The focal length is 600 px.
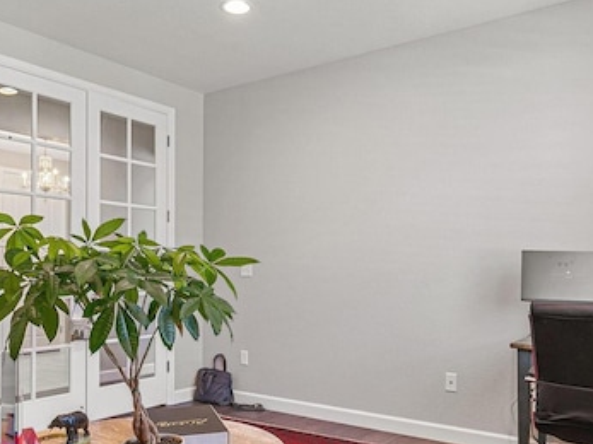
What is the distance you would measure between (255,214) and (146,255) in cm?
309

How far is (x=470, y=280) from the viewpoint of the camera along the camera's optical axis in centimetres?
364

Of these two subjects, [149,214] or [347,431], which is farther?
[149,214]

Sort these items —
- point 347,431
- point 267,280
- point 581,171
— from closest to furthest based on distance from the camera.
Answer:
point 581,171 → point 347,431 → point 267,280

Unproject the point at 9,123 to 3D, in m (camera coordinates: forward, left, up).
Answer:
(3.78, 1.76, 0.60)

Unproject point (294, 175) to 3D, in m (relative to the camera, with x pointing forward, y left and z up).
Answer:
(4.56, 0.01, 0.35)

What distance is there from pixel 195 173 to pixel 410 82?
2005 millimetres

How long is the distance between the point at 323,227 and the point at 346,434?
143 centimetres

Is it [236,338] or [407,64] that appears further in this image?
[236,338]

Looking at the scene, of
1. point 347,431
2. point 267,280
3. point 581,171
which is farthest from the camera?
point 267,280

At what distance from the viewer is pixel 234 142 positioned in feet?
16.2

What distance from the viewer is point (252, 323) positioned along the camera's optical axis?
4702 mm

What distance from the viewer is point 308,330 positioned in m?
4.39

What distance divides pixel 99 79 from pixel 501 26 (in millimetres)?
2729

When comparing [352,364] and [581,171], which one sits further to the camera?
[352,364]

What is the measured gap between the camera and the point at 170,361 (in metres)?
4.75

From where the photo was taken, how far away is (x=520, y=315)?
3436 mm

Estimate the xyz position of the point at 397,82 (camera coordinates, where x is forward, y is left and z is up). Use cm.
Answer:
(404, -68, 93)

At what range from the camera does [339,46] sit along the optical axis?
4.08 metres

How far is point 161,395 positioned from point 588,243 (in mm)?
3250

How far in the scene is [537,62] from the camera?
136 inches

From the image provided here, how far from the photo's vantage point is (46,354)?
13.1ft

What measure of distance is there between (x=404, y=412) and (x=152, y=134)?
2799 mm
